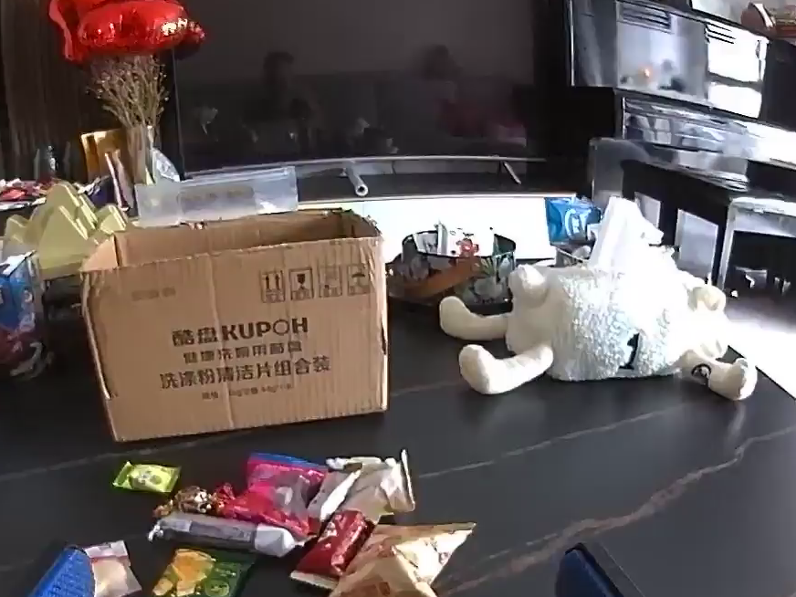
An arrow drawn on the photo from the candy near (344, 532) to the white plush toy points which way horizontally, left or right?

Right

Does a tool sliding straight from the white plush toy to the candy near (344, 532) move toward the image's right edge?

No

